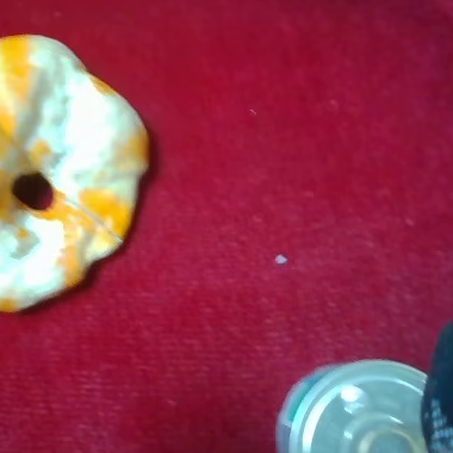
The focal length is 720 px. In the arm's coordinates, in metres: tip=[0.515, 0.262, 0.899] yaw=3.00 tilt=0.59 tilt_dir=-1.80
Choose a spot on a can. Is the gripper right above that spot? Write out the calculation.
Can: pixel (320, 432)
Where the gripper would land: (113, 351)
Offset right in the image: about 0.071 m
Offset up in the image: about -0.027 m
Image right, in the arm's axes = (cos(yaw), sin(yaw)) = (cos(3.00), sin(3.00)) = (-0.990, 0.141)
Image up, in the arm's axes = (-sin(yaw), cos(yaw)) = (-0.141, -0.990)
Move = offset right * image right + offset up * image up = 0.071 * (-0.990, 0.141) + (-0.027) * (-0.141, -0.990) = (-0.066, 0.037) m
New position = tip + move = (0.515, 0.262) + (-0.066, 0.037) = (0.449, 0.299) m
Distance to move = sqrt((-0.066)^2 + 0.037^2) = 0.076 m
Lined up (within 0.02 m)? 0.076 >= 0.02, so no
